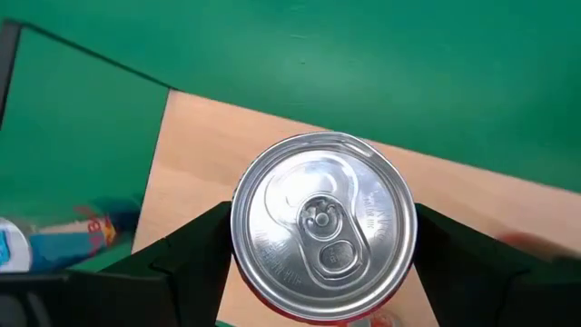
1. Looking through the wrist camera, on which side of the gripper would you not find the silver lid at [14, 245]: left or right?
Right.
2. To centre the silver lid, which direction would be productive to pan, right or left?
Left.
